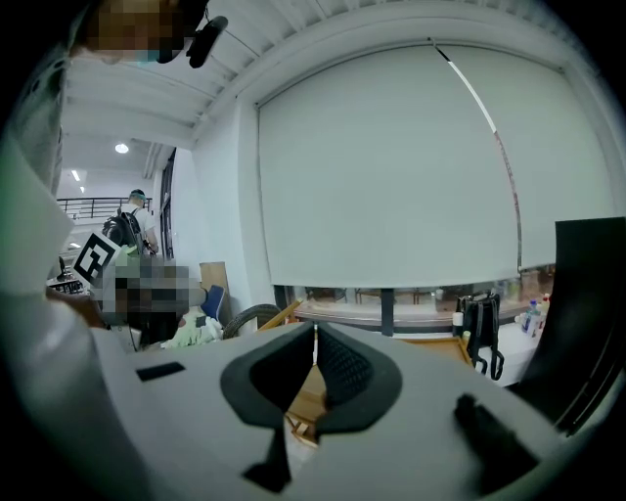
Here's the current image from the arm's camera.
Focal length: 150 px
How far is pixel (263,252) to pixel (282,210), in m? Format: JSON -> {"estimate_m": 0.382}
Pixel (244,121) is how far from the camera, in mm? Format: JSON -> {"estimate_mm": 1041}
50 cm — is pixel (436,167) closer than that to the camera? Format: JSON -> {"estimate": false}
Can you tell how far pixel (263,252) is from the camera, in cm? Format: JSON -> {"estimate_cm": 119.3}
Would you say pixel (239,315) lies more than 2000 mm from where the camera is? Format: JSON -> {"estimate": false}
